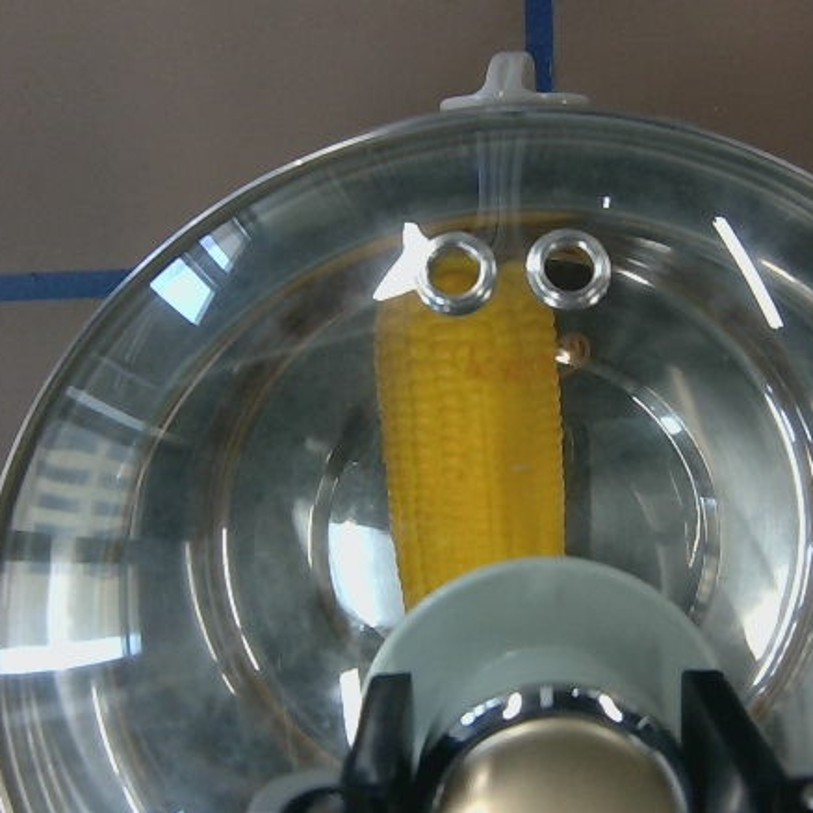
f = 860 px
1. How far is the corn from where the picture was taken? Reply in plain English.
The range from the camera to the corn is 0.220 m.
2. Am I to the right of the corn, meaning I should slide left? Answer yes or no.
Yes.
